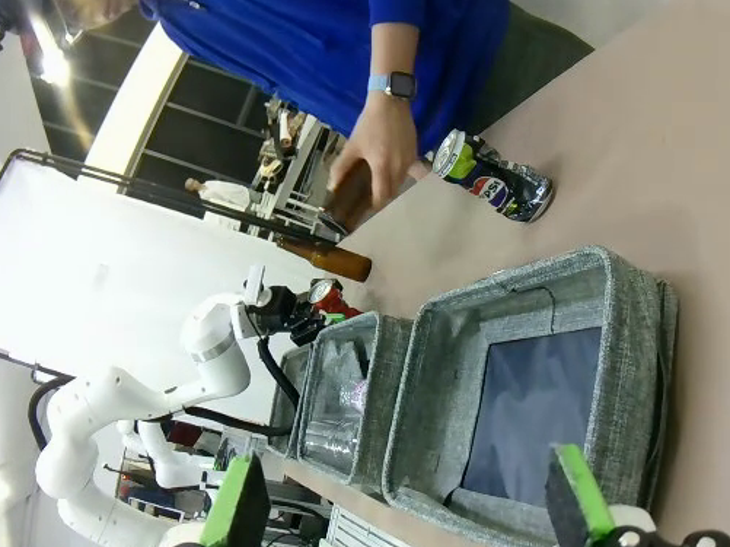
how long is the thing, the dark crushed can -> About 0.134 metres.
